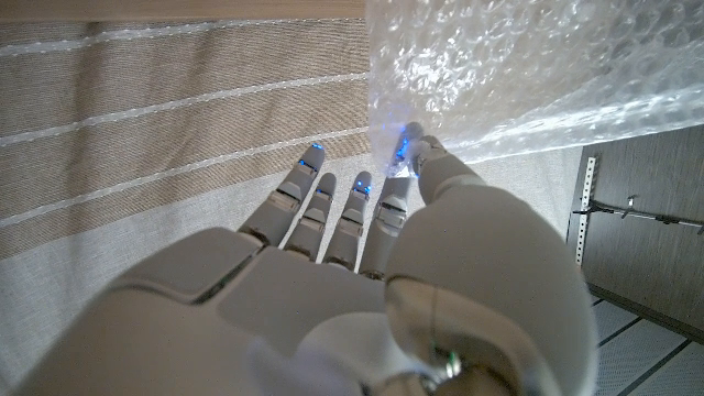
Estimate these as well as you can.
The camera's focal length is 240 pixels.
### Give me the range from the camera to the surface at x=637, y=222. Round it.
Its depth is about 156 cm.

### Camera-to-surface at x=288, y=123 range? Round it.
About 53 cm.

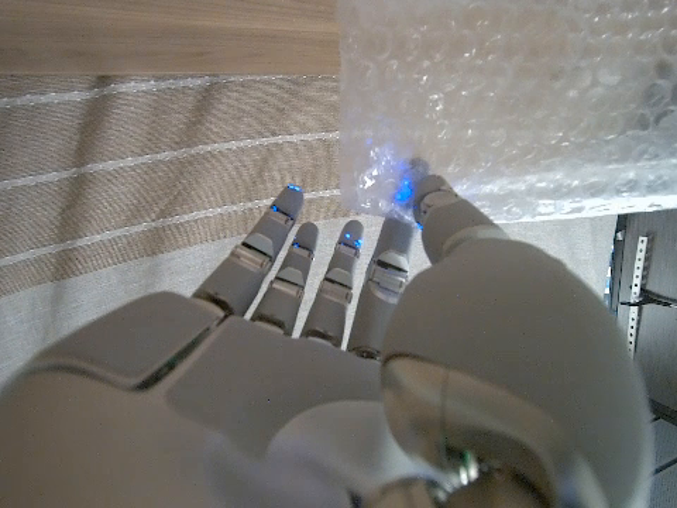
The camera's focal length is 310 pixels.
### Give me the range from the camera to the surface at x=217, y=133. Round it.
Its depth is about 60 cm.

### Camera-to-surface at x=138, y=397 range? Round it.
About 6 cm.

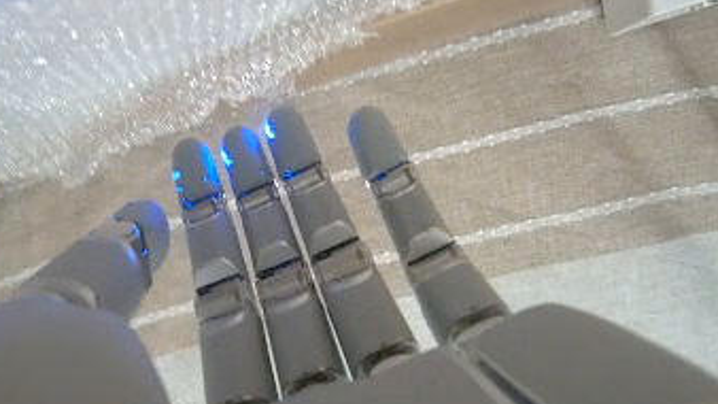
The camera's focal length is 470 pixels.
### Give me the range from the camera to the surface at x=574, y=209. Round it.
Its depth is about 66 cm.

### Camera-to-surface at x=551, y=190 range? Round it.
About 66 cm.

